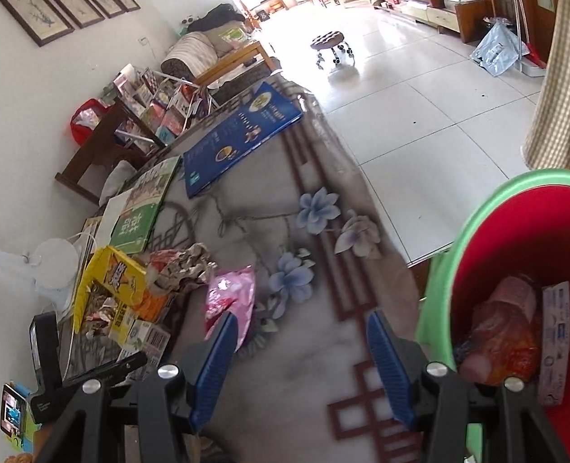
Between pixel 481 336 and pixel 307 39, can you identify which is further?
pixel 307 39

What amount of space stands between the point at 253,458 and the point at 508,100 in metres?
1.868

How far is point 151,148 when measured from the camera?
1.134m

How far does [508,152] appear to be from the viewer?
0.965 m

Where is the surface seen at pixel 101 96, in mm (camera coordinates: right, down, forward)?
(-1006, -742, 1137)

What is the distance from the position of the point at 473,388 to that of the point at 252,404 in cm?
24.3

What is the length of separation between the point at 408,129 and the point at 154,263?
1.428 metres

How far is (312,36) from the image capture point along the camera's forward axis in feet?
9.152

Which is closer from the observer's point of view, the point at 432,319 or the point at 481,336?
the point at 432,319

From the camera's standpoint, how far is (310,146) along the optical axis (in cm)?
40.5

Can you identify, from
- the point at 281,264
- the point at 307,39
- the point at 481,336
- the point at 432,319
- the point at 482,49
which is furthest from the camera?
the point at 307,39

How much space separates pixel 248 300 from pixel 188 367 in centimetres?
21.4

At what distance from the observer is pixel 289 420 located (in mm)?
219

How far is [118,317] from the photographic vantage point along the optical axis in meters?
0.389

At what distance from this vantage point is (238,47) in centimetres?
256.6

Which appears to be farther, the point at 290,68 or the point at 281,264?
the point at 290,68

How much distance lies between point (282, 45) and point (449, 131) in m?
2.784

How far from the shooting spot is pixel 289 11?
4.336 meters

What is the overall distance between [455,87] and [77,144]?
208.1cm

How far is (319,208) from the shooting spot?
0.333 meters

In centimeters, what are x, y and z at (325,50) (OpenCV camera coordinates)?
(34.8, -170.6, 219.9)

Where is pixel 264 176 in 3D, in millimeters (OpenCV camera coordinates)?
(-31, -83, 419)

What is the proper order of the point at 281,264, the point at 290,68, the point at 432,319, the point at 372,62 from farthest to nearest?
1. the point at 290,68
2. the point at 372,62
3. the point at 281,264
4. the point at 432,319
